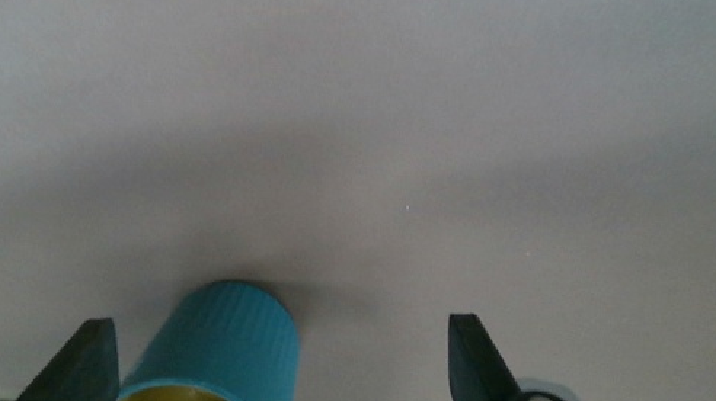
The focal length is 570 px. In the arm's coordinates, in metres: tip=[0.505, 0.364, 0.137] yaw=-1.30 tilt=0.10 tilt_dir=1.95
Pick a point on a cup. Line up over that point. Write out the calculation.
Cup: at (216, 374)
Where the gripper would land: (323, 200)
Offset right in the picture ≈ -0.037 m
Offset up in the picture ≈ -0.052 m
Picture right, in the arm's axes = (cos(yaw), sin(yaw)) = (cos(-1.30), sin(-1.30)) = (0.267, -0.964)
Picture up, in the arm's axes = (-sin(yaw), cos(yaw)) = (0.964, 0.267)
Move = offset right × picture right + offset up × picture up = -0.037 × (0.267, -0.964) + (-0.052) × (0.964, 0.267) = (-0.060, 0.022) m
New position = tip + move = (0.505, 0.364) + (-0.060, 0.022) = (0.445, 0.386) m
Distance to move = √((-0.060)² + 0.022²) = 0.064 m
Lined up before moving (within 0.02 m)? 0.064 ≥ 0.02, so no
